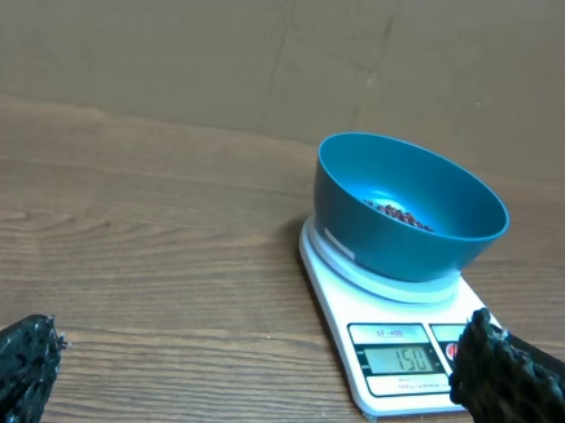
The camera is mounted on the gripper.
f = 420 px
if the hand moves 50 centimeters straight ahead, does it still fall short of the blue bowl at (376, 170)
No.
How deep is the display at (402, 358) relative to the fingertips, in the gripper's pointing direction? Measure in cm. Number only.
14.8
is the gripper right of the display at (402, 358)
No.
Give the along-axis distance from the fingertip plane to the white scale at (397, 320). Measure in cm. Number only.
17.9
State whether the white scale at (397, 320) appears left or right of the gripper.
right
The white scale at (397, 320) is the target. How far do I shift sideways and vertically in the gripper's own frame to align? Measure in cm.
right 10.4, down 16.2
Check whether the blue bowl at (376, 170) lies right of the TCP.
Yes.
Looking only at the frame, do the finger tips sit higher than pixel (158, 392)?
Yes.
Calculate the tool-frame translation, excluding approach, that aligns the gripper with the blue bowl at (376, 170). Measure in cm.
right 11.7, down 10.1
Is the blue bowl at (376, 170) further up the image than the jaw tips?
Yes.
